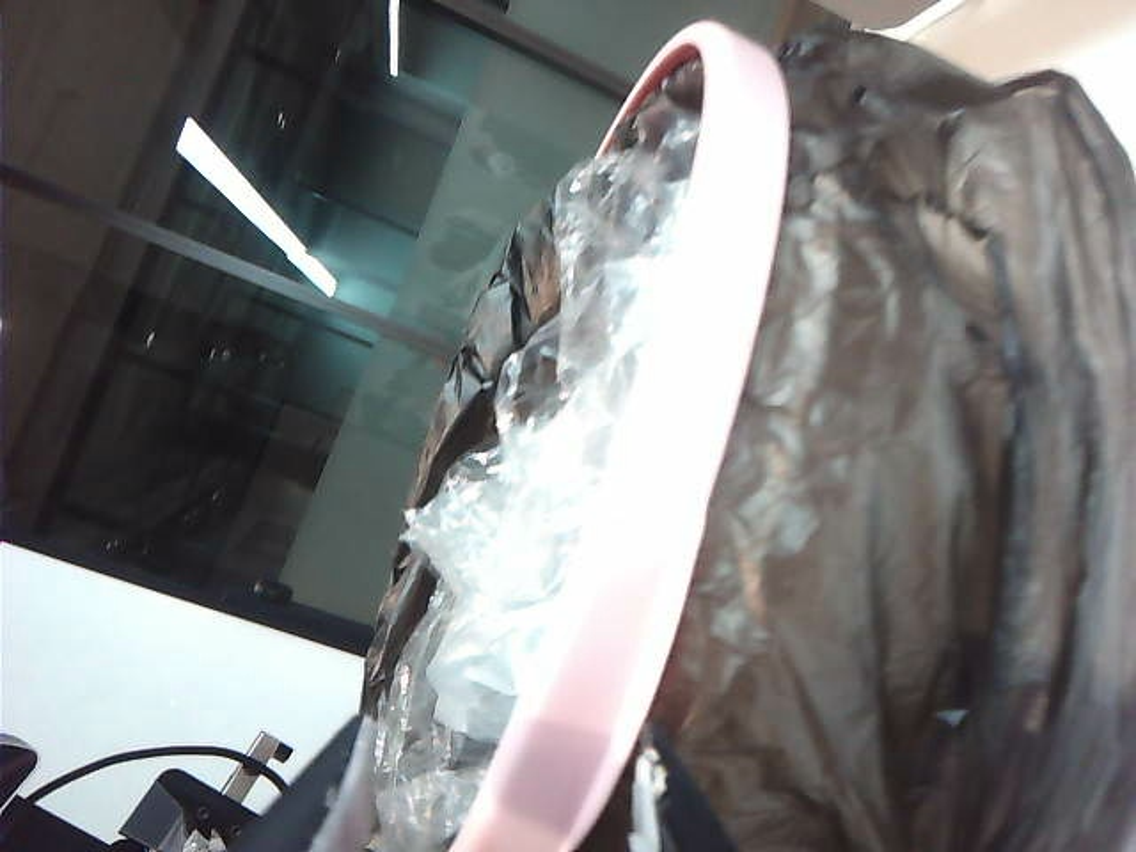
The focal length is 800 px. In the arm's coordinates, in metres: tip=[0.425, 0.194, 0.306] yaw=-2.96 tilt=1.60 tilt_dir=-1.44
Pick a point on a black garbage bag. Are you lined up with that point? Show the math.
Black garbage bag: pixel (900, 670)
Where the gripper would land, going straight down: (593, 768)
Error right in the image ~ 0.013 m
Error up in the image ~ 0.025 m
Image right, in the arm's axes = (cos(yaw), sin(yaw)) = (cos(-2.96), sin(-2.96)) = (-0.984, -0.181)
Image up, in the arm's axes = (-sin(yaw), cos(yaw)) = (0.181, -0.984)
Move = error right * image right + error up * image up = 0.013 * (-0.984, -0.181) + 0.025 * (0.181, -0.984) = (-0.008, -0.027) m
Target = tip + move = (0.425, 0.194) + (-0.008, -0.027) = (0.417, 0.167) m
Distance to move = sqrt((-0.008)**2 + (-0.027)**2) = 0.028 m
Lined up (within 0.02 m)? 0.028 >= 0.02, so no
